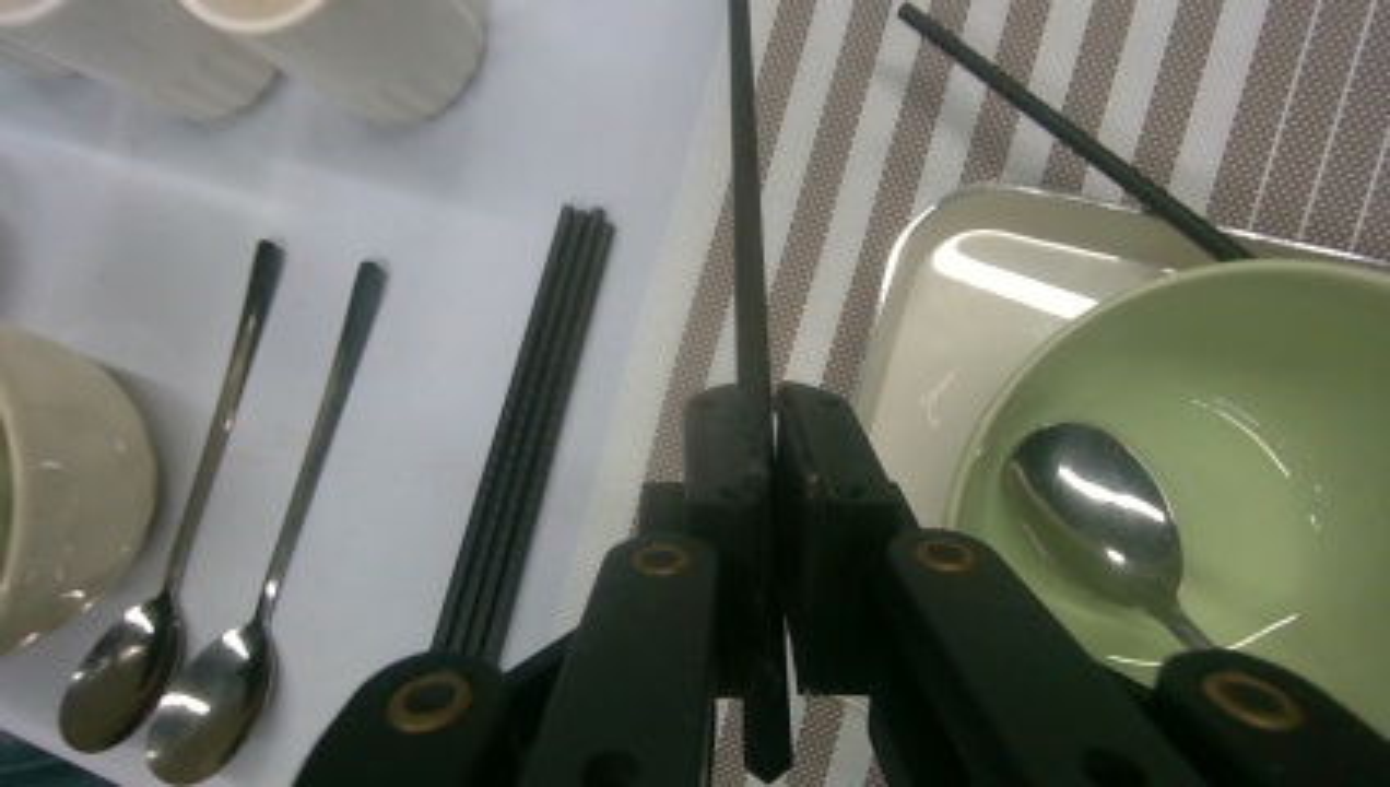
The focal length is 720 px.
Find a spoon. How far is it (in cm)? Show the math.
Pixel: (1093, 513)
Edge pixels: (1072, 580), (1166, 504)
Size in the image = √((1166 − 1072)² + (580 − 504)²) = 121 px
Actual size ≈ 3.0 cm
Distance = focal length × actual size ÷ size in the image = 720 × 3.0 ÷ 121 = 17.9 cm
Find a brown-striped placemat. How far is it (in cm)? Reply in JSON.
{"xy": [1227, 90], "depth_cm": 20.0}
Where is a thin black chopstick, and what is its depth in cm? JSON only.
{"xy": [1214, 241], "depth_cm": 17.8}
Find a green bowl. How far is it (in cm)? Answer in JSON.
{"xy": [1224, 368], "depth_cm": 17.6}
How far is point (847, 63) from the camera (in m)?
0.218
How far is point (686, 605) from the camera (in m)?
0.064
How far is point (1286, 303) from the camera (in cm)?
14.6
